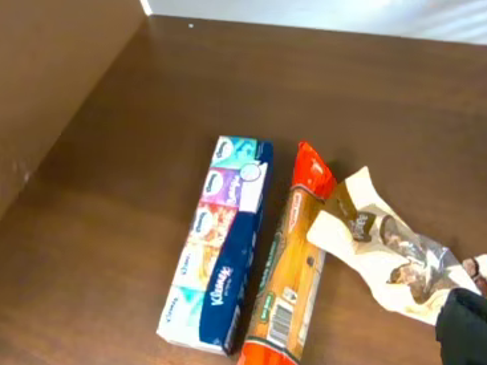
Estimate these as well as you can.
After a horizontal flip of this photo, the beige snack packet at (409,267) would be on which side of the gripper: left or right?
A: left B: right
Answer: A
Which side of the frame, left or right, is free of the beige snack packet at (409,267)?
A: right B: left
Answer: B
